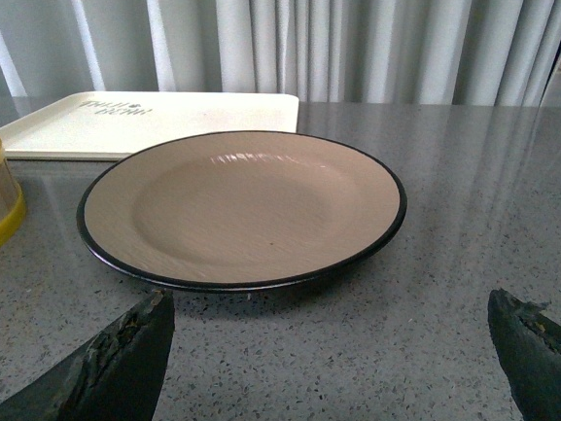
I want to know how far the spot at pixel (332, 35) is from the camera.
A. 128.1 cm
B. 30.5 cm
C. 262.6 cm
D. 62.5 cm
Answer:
D. 62.5 cm
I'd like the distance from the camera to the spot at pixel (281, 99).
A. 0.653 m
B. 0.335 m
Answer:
A. 0.653 m
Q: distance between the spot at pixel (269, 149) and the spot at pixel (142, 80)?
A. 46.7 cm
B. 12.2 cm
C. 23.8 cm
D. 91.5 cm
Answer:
A. 46.7 cm
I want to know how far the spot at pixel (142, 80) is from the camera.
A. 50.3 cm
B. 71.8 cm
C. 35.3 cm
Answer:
B. 71.8 cm
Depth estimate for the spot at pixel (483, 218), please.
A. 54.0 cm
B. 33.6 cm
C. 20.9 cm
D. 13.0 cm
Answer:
B. 33.6 cm
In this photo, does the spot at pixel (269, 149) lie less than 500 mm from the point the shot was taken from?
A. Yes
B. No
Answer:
A. Yes
